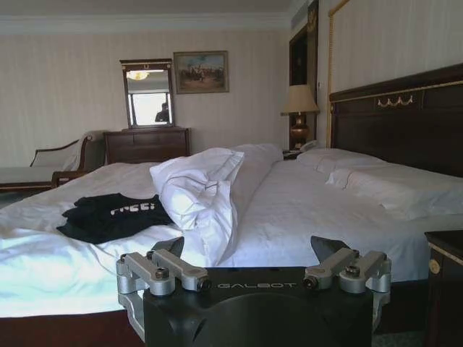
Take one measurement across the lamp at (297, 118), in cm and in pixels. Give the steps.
True size ~ 57.6 cm
Edge pixels: (292, 137), (308, 85)
Size in the image = sqrt((308 - 292)**2 + (137 - 85)**2) = 54 px
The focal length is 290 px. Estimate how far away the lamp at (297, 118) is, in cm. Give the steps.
Depth = focal length * true size / size in the image = 290 * 57.6 / 54 = 309.3 cm
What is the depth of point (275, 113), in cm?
439.0
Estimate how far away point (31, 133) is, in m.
4.191
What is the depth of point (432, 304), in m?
0.872
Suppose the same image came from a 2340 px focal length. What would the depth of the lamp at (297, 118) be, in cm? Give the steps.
Depth = focal length * true size / size in the image = 2340 * 57.6 / 54 = 2496.0 cm
